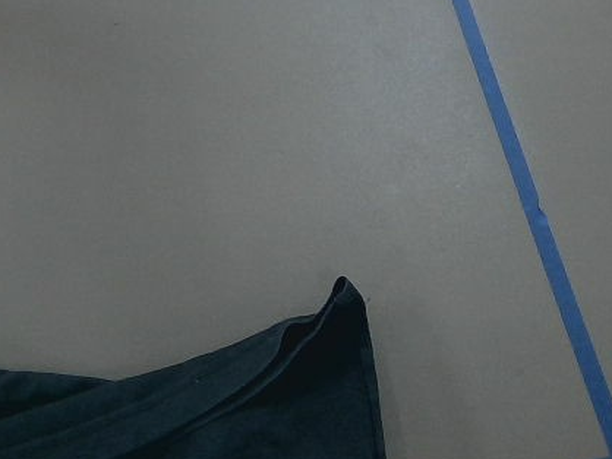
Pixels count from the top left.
Operator: Camera distance of point (371, 148) in centimetres? Number only.
Robot: 39.0
Operator: Check whether the distance from the camera to point (419, 361) is below 58 cm. True or false?
Robot: True
Operator: Where along the depth axis is point (444, 31), counting from the camera in centimetres? Number only.
Robot: 40.8
